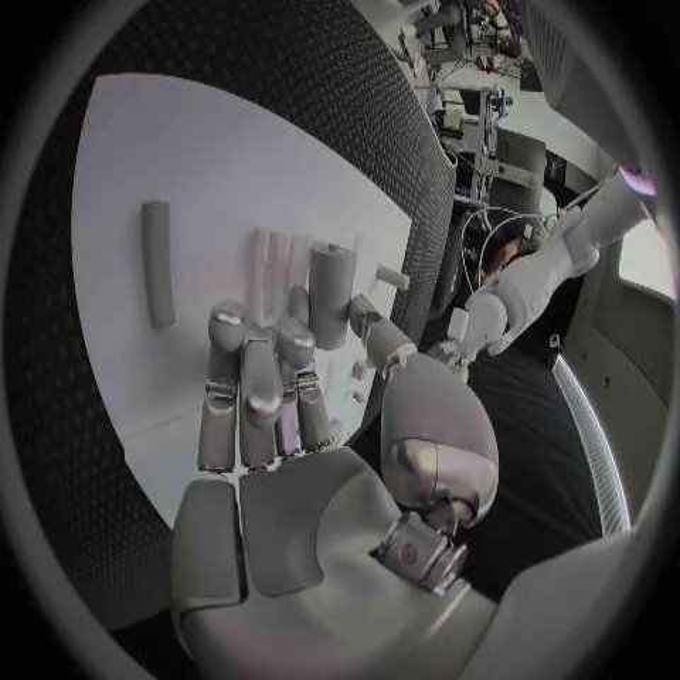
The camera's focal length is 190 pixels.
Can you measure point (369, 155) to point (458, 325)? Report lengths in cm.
about 29.4 cm
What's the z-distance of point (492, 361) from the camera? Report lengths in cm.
about 175.2 cm
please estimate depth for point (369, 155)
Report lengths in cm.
about 17.2 cm
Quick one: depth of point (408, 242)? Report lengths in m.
about 0.319 m
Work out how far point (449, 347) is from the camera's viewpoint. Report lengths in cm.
about 38.2 cm
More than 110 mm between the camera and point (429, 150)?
yes
